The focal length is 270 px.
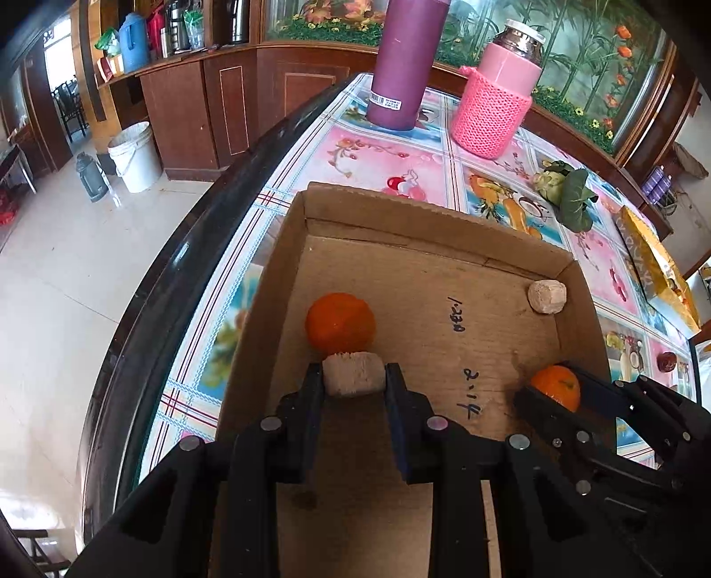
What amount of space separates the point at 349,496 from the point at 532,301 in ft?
0.560

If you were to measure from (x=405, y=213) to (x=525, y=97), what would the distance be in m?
0.237

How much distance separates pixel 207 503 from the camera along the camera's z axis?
0.051m

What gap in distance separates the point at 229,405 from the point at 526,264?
0.653ft

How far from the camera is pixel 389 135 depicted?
266 millimetres

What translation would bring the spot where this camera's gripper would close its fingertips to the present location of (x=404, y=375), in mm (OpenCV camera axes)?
(26, 4, 4)

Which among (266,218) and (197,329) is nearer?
(197,329)

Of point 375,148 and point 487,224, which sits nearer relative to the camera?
point 487,224

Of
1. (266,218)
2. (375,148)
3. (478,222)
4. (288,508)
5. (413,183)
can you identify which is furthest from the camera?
(375,148)

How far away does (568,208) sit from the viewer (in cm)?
23.0

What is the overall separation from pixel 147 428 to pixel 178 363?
43 mm

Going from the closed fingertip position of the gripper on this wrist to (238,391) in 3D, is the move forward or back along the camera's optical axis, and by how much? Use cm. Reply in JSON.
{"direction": "back", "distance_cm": 3.5}

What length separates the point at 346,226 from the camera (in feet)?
0.548

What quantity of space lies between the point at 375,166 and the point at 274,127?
0.132 m

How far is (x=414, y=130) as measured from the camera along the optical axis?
0.285 m

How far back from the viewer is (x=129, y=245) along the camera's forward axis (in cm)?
101.3

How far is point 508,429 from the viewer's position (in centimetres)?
12.4

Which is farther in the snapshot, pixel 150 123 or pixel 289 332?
pixel 150 123

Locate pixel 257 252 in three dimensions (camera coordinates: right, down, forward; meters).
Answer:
(-0.061, -0.029, 0.163)

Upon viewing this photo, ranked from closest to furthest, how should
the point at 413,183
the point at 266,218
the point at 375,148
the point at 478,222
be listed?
1. the point at 478,222
2. the point at 266,218
3. the point at 413,183
4. the point at 375,148

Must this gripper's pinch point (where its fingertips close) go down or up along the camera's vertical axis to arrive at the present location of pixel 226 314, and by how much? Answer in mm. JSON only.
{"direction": "up", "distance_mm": 26}

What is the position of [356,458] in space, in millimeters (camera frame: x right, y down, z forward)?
(1, 74, 112)

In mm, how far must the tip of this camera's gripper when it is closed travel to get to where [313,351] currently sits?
22

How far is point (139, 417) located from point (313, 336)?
0.110 m

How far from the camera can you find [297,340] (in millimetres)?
138

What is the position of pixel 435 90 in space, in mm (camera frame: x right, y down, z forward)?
(147, -376, 372)

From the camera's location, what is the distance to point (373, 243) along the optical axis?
0.572 feet
